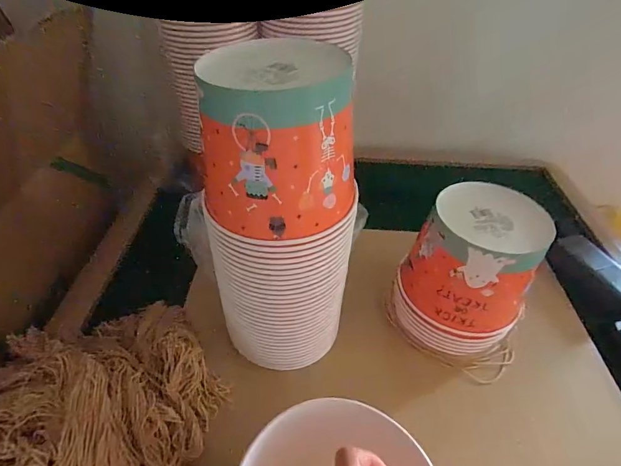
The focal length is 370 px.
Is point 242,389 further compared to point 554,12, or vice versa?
point 554,12

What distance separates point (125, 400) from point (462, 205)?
0.45 m

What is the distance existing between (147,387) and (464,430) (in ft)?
1.30

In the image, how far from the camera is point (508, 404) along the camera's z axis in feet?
1.62

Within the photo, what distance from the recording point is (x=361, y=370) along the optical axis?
0.58m

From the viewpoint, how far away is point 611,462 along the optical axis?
0.44 metres

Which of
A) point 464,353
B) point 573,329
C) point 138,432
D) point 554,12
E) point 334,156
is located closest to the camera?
point 334,156

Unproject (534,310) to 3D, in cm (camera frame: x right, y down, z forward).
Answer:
(32.8, 11.4, 57.5)

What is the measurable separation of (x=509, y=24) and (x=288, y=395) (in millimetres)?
1183

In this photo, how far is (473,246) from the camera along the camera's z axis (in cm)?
41.8

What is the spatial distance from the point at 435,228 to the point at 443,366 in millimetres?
203

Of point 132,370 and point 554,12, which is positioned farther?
point 554,12

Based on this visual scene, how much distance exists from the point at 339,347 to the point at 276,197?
0.36 meters

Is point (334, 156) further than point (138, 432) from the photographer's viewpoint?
No

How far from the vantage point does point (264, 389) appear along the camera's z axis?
1.932 ft

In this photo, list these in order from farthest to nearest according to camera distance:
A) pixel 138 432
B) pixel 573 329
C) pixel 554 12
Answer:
pixel 554 12 > pixel 573 329 > pixel 138 432

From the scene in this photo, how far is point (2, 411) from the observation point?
1.213 feet

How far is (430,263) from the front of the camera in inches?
18.59

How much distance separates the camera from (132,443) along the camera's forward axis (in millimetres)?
363

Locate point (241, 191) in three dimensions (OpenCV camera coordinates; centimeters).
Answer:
(-5.8, -3.5, 31.3)

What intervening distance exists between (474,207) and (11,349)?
1.994 feet

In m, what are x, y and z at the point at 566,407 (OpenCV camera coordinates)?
(0.315, 0.215, 0.486)

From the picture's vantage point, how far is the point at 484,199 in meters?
0.48
